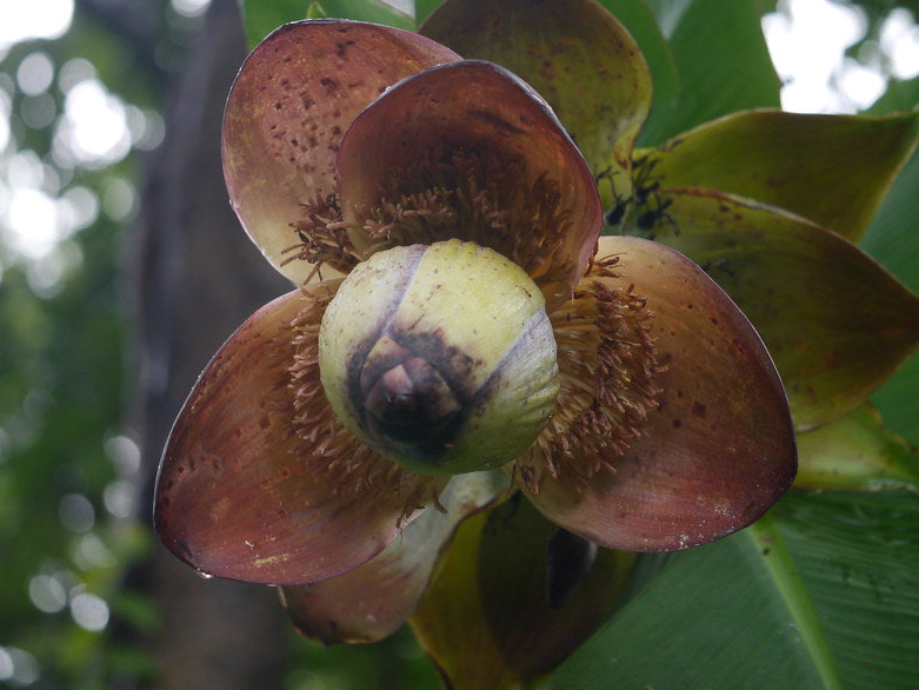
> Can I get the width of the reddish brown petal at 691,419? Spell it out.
one hundred twenty millimetres
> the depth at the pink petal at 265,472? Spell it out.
six hundred sixty-one millimetres
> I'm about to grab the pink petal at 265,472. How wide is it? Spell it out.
one hundred ten millimetres
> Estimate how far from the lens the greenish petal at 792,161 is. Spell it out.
seven hundred six millimetres
